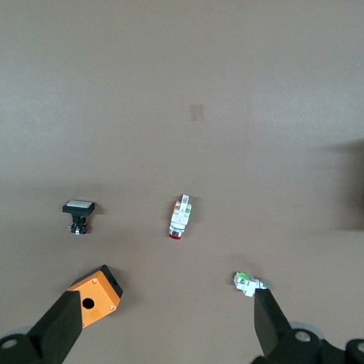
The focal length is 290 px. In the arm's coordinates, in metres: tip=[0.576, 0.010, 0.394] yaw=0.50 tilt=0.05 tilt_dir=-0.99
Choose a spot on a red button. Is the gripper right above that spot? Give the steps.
Red button: pixel (181, 217)
Going straight down, the gripper lands at: (182, 188)
Offset right in the picture ≈ -0.001 m
Offset up in the picture ≈ -0.048 m
Picture right, in the arm's axes = (cos(yaw), sin(yaw)) = (cos(0.50), sin(0.50)) = (0.878, 0.479)
Picture up, in the arm's axes = (-sin(yaw), cos(yaw)) = (-0.479, 0.878)
Move = offset right · picture right + offset up · picture up = -0.001 · (0.878, 0.479) + (-0.048) · (-0.479, 0.878) = (0.022, -0.043) m
Goal = tip + move = (0.576, 0.010) + (0.022, -0.043) = (0.598, -0.033) m
Distance to move = √(0.022² + (-0.043)²) = 0.048 m
Lined up (within 0.02 m)? 0.048 ≥ 0.02, so no
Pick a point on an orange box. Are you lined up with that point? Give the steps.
Orange box: pixel (97, 296)
Going straight down, the gripper lands at: (182, 188)
Offset right in the picture ≈ -0.154 m
Offset up in the picture ≈ -0.180 m
Picture right, in the arm's axes = (cos(yaw), sin(yaw)) = (cos(0.50), sin(0.50)) = (0.878, 0.479)
Picture up, in the arm's axes = (-sin(yaw), cos(yaw)) = (-0.479, 0.878)
Move = offset right · picture right + offset up · picture up = -0.154 · (0.878, 0.479) + (-0.180) · (-0.479, 0.878) = (-0.049, -0.232) m
Goal = tip + move = (0.576, 0.010) + (-0.049, -0.232) = (0.527, -0.222) m
Distance to move = √((-0.049)² + (-0.232)²) = 0.237 m
Lined up (within 0.02 m)? 0.237 ≥ 0.02, so no
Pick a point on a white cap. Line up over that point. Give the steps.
White cap: pixel (79, 214)
Going straight down, the gripper lands at: (182, 188)
Offset right in the picture ≈ -0.187 m
Offset up in the picture ≈ -0.038 m
Picture right, in the arm's axes = (cos(yaw), sin(yaw)) = (cos(0.50), sin(0.50)) = (0.878, 0.479)
Picture up, in the arm's axes = (-sin(yaw), cos(yaw)) = (-0.479, 0.878)
Move = offset right · picture right + offset up · picture up = -0.187 · (0.878, 0.479) + (-0.038) · (-0.479, 0.878) = (-0.146, -0.123) m
Goal = tip + move = (0.576, 0.010) + (-0.146, -0.123) = (0.430, -0.113) m
Distance to move = √((-0.146)² + (-0.123)²) = 0.191 m
Already lined up (within 0.02 m)? 0.191 ≥ 0.02, so no
